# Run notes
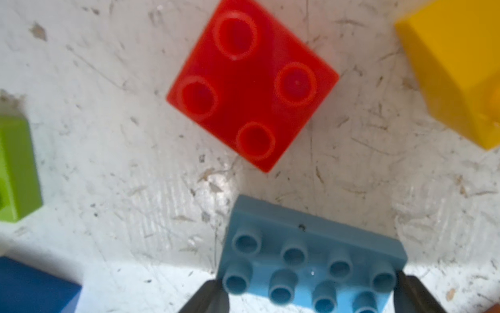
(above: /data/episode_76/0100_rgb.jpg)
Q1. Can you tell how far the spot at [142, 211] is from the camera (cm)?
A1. Roughly 11.2 cm.

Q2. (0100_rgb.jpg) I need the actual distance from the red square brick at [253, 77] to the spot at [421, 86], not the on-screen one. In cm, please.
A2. Roughly 5.2 cm.

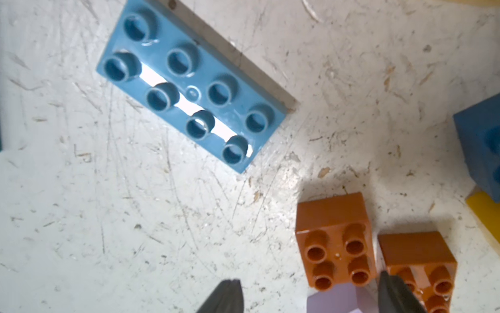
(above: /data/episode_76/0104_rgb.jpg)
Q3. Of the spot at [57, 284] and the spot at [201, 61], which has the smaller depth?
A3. The spot at [201, 61].

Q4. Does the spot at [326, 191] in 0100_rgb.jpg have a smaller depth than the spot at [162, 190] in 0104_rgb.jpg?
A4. Yes.

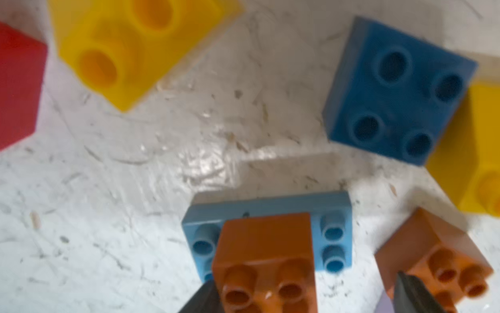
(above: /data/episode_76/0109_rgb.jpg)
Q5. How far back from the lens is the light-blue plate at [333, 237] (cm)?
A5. Roughly 9.9 cm.

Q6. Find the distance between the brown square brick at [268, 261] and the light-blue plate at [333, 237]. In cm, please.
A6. Roughly 2.9 cm.

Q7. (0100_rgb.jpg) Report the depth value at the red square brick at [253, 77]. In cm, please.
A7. Roughly 6.5 cm.

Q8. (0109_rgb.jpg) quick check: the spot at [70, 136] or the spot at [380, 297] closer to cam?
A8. The spot at [70, 136].

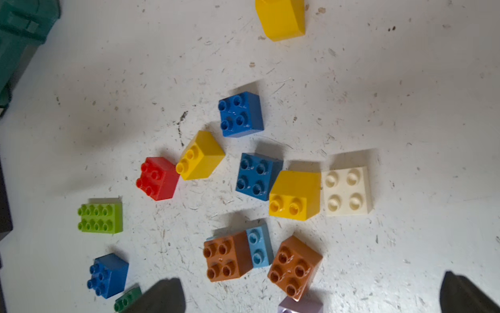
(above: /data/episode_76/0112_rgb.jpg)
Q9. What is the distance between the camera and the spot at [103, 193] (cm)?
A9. Roughly 37.4 cm.

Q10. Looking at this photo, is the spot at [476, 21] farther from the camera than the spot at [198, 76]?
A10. No.

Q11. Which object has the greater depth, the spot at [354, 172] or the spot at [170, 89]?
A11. The spot at [170, 89].

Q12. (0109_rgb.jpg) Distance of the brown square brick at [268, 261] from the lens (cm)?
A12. Roughly 8.5 cm.

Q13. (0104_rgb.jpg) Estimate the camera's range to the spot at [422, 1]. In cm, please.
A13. Roughly 8.6 cm.

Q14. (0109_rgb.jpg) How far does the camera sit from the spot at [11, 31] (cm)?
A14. Roughly 8.9 cm.

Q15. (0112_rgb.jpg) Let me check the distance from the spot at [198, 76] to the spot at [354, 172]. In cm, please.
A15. Roughly 19.1 cm.

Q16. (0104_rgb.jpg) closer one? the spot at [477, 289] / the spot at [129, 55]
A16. The spot at [129, 55].

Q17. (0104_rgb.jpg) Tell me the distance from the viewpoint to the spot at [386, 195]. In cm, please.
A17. Roughly 12.2 cm.

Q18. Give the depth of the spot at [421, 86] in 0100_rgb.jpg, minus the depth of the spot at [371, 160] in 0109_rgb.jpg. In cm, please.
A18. -2.6 cm.

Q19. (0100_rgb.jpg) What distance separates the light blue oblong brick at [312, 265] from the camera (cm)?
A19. Roughly 9.1 cm.

